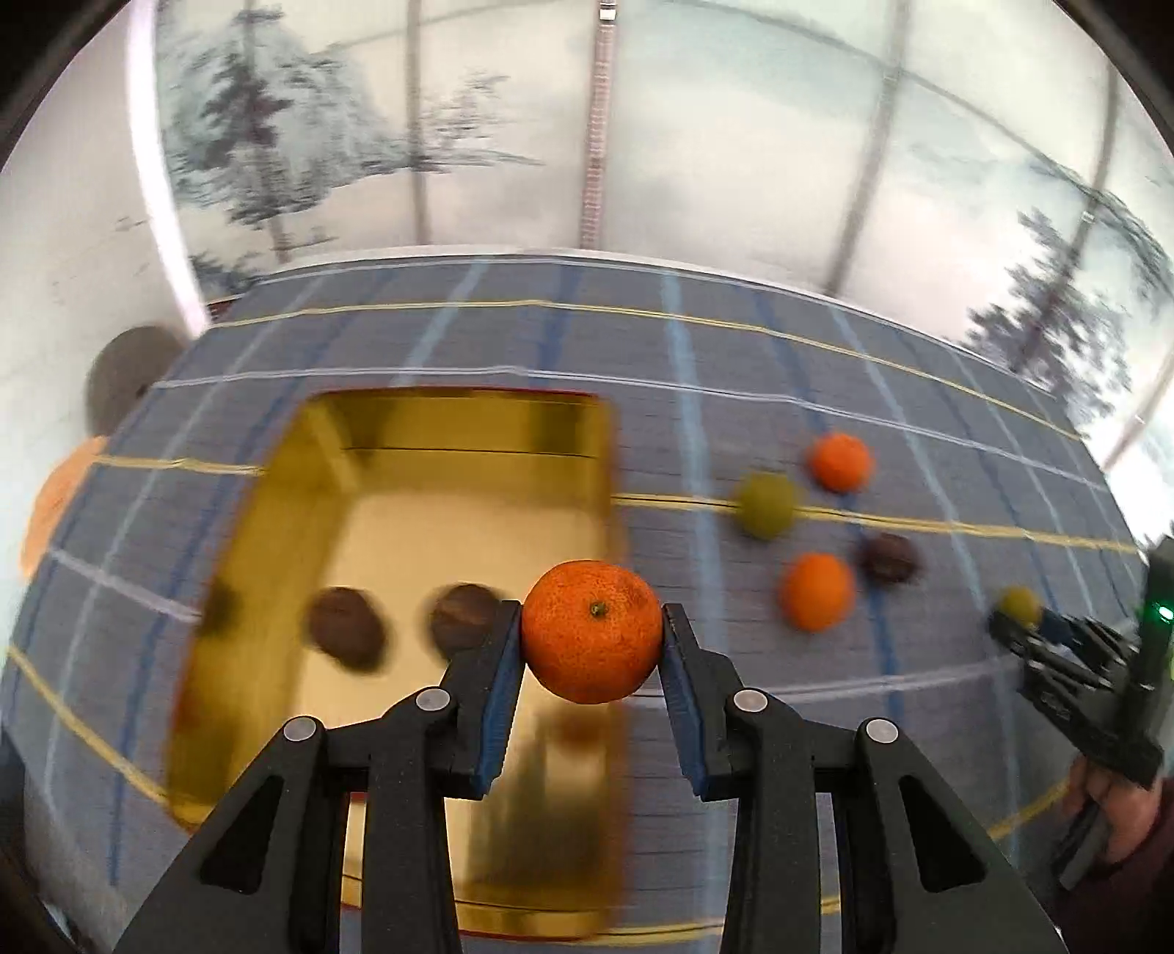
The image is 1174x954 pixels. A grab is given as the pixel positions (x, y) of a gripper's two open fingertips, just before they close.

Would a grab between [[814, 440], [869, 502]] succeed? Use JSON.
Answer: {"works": true}

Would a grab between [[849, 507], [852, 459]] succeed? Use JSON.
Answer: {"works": true}

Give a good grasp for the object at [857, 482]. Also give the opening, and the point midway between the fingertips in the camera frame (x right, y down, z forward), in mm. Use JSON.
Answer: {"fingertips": [[800, 432], [874, 519]], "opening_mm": 80, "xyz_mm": [163, -16, 264]}

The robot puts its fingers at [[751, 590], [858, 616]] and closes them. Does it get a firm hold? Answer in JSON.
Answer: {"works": true}

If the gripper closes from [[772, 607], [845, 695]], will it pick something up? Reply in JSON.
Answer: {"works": false, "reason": "slips"}

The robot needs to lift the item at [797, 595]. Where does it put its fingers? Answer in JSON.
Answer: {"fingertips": [[769, 561], [843, 643]]}

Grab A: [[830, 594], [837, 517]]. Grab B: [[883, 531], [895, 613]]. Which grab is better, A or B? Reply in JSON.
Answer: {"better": "B", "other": "misses"}

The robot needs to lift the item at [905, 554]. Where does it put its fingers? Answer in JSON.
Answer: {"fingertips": [[852, 534], [910, 603]]}

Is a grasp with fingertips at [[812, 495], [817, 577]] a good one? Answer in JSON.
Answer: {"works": false, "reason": "misses"}

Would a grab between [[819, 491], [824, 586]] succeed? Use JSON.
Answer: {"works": false, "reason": "misses"}

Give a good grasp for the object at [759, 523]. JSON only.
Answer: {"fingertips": [[715, 492], [801, 546]]}

